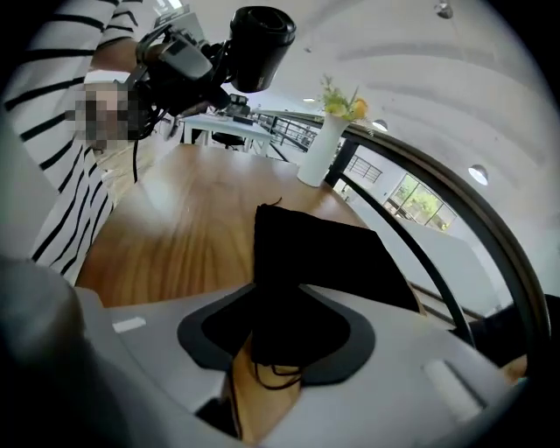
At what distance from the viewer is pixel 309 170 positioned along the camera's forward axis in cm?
43.6

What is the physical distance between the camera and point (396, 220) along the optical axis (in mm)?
363

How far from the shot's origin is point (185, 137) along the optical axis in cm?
90.1

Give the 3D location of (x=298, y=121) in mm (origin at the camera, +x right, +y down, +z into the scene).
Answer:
(179, -803, 934)

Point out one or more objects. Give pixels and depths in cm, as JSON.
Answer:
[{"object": "cloth bag", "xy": [324, 255], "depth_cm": 19.1}]

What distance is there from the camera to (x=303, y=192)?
39.4 centimetres

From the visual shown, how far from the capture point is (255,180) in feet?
1.151

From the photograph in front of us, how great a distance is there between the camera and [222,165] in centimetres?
36.0

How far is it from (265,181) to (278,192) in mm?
55

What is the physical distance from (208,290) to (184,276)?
0.032 meters

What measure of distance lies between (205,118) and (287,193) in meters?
1.348

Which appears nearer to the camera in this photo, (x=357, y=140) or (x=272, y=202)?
(x=272, y=202)

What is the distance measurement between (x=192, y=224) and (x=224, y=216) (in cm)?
5.4

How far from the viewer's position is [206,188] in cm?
25.7

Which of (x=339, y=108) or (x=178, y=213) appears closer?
(x=178, y=213)

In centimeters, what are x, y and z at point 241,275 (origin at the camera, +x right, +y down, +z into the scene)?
(-4.4, 6.8, 15.2)

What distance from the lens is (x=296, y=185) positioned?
0.411 meters

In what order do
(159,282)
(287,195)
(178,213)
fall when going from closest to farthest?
(159,282) < (178,213) < (287,195)
